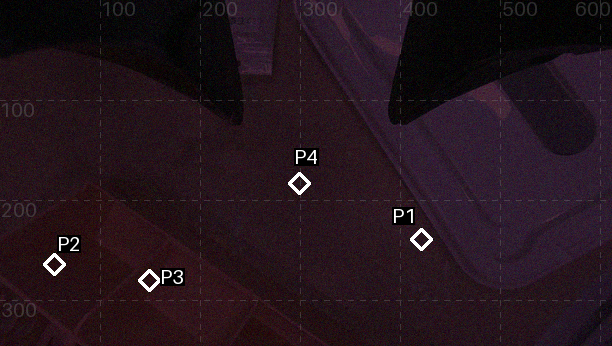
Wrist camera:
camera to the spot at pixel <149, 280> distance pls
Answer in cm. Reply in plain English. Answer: 23.1 cm, roughly.
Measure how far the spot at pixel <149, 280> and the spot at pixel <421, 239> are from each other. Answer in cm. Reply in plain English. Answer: 20.8 cm
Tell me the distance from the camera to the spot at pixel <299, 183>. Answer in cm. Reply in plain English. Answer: Its depth is about 25.4 cm.
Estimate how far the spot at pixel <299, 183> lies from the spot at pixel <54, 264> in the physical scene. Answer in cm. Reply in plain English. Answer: Close to 19.0 cm.
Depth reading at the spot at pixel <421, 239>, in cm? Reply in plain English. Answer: Around 23.7 cm.
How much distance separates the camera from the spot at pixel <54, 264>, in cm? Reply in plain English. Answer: I'd estimate 22.3 cm.
